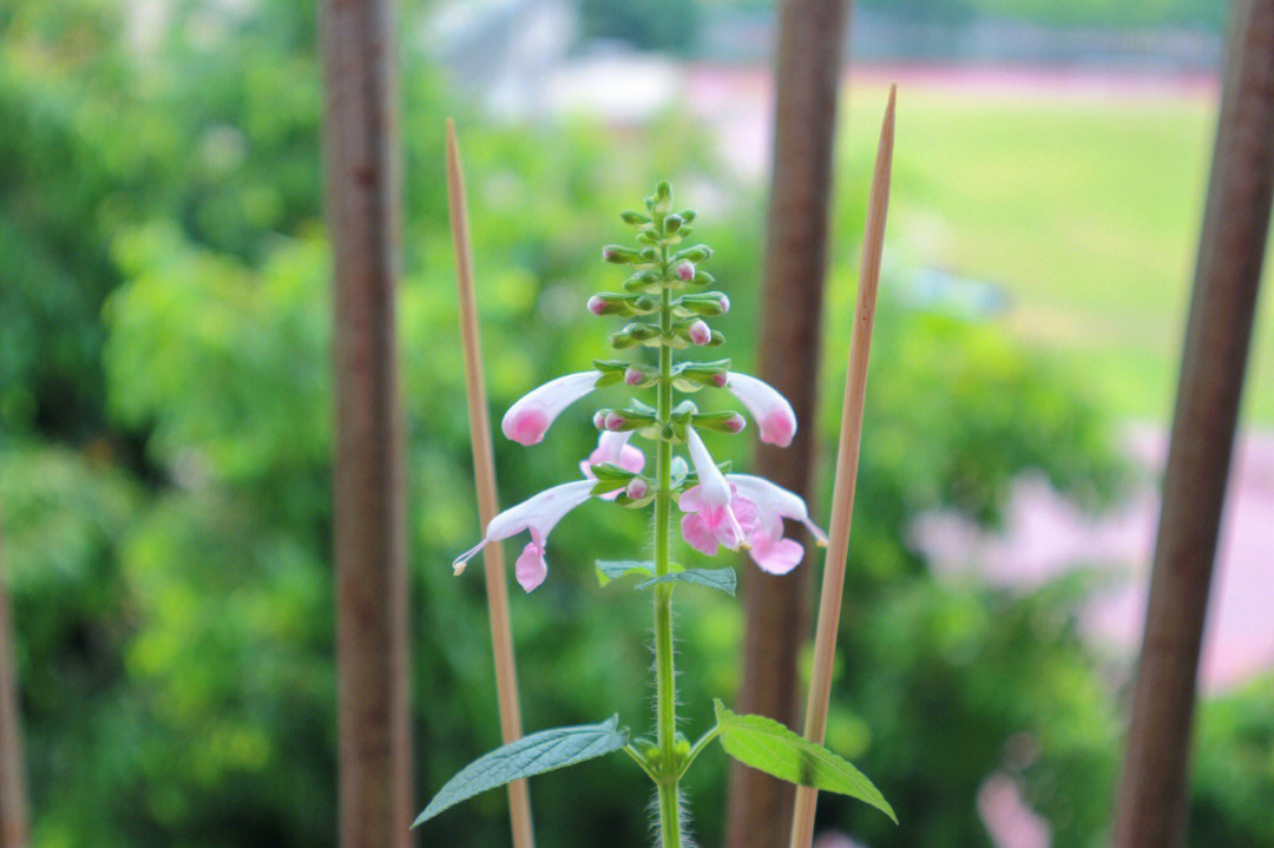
1. Length of the pink and white flower at pixel (534, 523)? (in m)
0.023
2. width check, the flower bud cluster at pixel (618, 465) vs 0.095 meters: is it wider
Answer yes or no.
No.
3. Judging by the image, how wide do you think the pink petal at pixel (545, 406) is? (in m)
0.005
4. I'd like the real length of the pink petal at pixel (545, 406), please. (in m)
0.016
5. Hey, how wide's the pink and white flower at pixel (534, 523)? (in m)
0.010
